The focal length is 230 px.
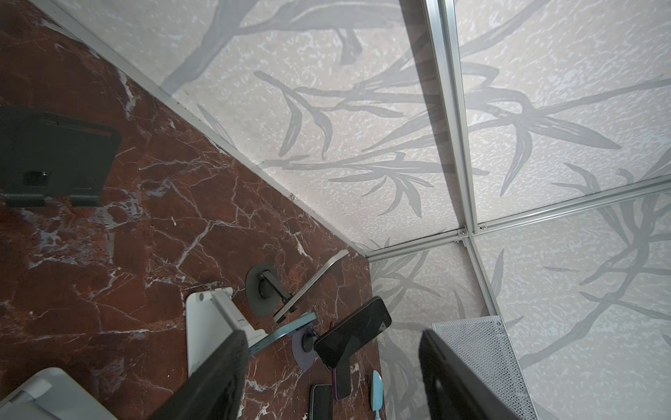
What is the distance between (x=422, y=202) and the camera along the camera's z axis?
2.286 feet

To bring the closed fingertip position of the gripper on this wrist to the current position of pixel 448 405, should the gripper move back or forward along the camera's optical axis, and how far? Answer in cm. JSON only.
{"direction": "back", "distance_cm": 2.1}

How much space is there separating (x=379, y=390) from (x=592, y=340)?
55.4cm

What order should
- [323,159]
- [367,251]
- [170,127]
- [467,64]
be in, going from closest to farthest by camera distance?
[170,127] < [467,64] < [323,159] < [367,251]

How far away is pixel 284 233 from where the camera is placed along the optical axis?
0.514m

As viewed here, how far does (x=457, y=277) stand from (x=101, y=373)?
86.1cm

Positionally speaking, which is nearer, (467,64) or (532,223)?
(467,64)

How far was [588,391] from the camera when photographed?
56.0cm

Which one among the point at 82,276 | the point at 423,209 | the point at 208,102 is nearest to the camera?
the point at 82,276

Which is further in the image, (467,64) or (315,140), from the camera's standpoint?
(315,140)

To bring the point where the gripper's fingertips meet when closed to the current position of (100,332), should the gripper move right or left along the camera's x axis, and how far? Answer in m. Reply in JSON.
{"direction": "left", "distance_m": 0.225}

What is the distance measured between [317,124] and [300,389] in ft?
1.518

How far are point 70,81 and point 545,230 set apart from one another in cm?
107.4

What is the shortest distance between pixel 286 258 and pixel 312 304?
0.122m

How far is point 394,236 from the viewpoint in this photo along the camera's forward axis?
86.9cm

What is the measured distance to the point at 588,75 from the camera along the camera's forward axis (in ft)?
1.301

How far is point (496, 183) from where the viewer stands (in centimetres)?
63.5

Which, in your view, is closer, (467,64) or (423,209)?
(467,64)

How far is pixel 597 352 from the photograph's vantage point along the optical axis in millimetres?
577

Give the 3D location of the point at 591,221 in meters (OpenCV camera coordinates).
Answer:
(0.744, 0.035, 0.679)

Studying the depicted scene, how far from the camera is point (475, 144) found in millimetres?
518

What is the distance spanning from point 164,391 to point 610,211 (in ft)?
3.508

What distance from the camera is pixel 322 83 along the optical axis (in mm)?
387

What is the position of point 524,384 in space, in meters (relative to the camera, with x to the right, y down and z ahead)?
(0.460, 0.396, 0.566)

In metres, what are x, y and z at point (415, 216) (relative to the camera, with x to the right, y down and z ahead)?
(0.262, 0.023, 0.762)

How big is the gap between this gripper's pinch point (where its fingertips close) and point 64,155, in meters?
0.268

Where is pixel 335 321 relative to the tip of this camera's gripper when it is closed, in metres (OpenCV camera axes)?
(0.003, 0.217, 0.501)
